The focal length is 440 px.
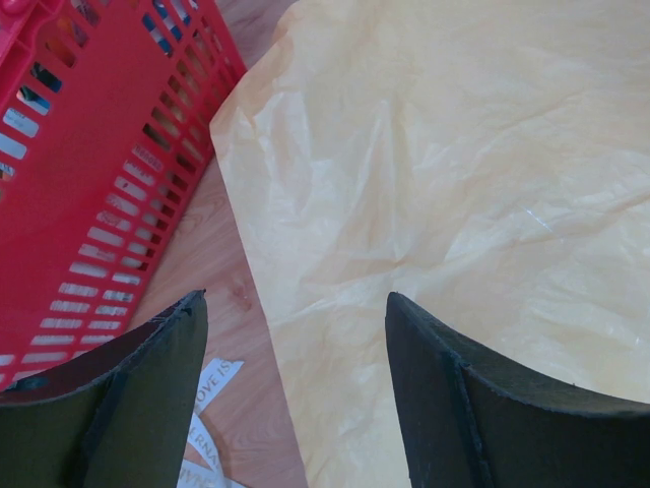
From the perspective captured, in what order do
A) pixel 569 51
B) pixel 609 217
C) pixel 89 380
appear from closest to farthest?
pixel 89 380
pixel 609 217
pixel 569 51

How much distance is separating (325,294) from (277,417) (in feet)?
0.35

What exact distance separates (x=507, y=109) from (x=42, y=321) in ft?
1.33

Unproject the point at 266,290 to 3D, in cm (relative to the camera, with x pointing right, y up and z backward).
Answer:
(-5.1, -4.0, -37.8)

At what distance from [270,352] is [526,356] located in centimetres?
19.8

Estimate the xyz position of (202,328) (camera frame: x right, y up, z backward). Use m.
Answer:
(-0.039, -0.027, -0.138)

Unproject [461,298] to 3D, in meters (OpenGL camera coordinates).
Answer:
(0.104, -0.042, -0.341)

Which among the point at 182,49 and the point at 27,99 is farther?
the point at 182,49

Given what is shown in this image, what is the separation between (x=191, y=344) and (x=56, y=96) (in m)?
0.22

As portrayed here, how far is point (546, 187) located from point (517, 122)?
0.06m

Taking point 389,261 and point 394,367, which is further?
point 389,261

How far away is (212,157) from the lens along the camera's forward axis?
447 mm

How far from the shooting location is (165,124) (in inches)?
14.40

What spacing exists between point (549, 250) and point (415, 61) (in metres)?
0.20

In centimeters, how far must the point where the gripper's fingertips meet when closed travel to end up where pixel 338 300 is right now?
22.1

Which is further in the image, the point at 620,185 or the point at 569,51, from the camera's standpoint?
the point at 569,51

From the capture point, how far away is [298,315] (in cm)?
37.2

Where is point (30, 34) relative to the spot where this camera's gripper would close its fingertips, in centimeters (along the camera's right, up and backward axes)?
(-14.8, 13.2, -7.7)

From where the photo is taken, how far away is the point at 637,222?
0.32 metres

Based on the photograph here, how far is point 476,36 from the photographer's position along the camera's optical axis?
1.302ft

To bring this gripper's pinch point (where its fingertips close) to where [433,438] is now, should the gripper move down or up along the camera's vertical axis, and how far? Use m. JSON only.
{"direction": "down", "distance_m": 0.024}

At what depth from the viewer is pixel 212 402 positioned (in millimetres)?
376

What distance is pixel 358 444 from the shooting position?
0.33 metres

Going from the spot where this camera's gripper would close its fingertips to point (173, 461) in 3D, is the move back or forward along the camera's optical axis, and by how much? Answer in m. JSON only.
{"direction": "back", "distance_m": 0.042}

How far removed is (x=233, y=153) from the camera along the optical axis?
378 mm

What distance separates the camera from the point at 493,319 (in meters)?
0.33

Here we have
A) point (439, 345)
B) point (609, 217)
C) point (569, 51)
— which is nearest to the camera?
point (439, 345)
